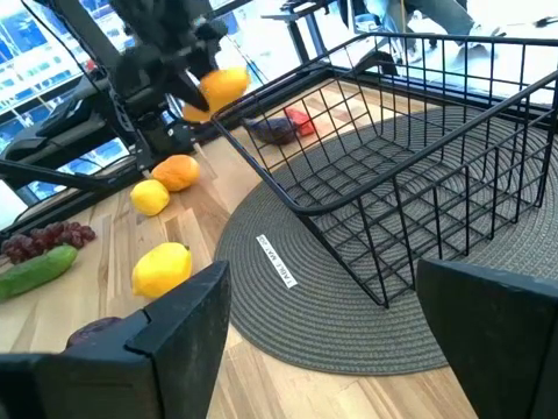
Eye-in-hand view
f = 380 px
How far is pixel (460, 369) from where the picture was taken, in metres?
0.084 metres
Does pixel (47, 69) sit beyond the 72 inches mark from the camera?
yes
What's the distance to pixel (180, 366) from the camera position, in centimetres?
6.8 centimetres
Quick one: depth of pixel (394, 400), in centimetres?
23.5 centimetres
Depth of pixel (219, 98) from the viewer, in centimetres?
51.2 centimetres
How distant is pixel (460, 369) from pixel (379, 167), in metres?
0.386 metres
